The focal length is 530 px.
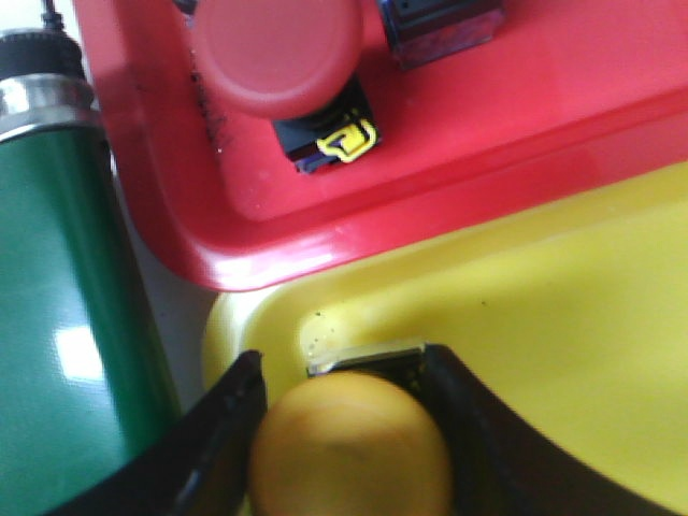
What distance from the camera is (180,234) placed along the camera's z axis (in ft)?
0.533

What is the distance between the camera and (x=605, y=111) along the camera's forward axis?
179 mm

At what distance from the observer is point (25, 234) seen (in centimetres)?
12.8

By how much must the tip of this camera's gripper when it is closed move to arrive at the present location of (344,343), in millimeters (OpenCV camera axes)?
(-2, 3, 72)

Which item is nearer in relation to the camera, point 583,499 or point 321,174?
point 583,499

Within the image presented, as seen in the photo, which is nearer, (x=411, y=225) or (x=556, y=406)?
(x=411, y=225)

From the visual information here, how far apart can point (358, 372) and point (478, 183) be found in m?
0.075

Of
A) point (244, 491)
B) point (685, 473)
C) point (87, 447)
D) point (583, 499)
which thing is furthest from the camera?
point (685, 473)

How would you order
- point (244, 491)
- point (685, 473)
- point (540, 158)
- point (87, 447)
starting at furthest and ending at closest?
point (685, 473)
point (540, 158)
point (87, 447)
point (244, 491)

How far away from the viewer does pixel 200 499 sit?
6.5cm

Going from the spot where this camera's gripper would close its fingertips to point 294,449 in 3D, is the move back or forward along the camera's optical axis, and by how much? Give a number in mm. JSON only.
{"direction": "back", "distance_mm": 24}

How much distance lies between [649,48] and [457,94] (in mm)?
65

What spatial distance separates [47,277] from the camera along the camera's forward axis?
0.128m

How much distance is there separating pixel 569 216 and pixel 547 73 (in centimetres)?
5.3

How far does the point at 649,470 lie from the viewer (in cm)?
17.5

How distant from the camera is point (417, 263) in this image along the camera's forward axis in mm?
170

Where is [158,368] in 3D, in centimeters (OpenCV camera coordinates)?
(-4.6, 3.1, 13.6)

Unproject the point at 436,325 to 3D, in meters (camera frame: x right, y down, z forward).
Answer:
(0.034, 0.028, 0.184)

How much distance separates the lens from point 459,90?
0.186 metres

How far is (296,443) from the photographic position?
93 millimetres

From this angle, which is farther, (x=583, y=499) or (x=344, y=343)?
(x=344, y=343)

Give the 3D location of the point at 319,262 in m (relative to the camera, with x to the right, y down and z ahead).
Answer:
(-0.006, 0.005, 0.159)

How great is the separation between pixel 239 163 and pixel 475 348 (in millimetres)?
106

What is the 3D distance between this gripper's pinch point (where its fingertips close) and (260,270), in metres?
0.057

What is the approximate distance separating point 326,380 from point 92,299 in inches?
2.50

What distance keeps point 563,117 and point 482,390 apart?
0.405 ft

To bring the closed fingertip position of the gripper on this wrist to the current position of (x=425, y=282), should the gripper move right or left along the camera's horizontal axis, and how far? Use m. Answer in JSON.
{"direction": "right", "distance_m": 0.027}
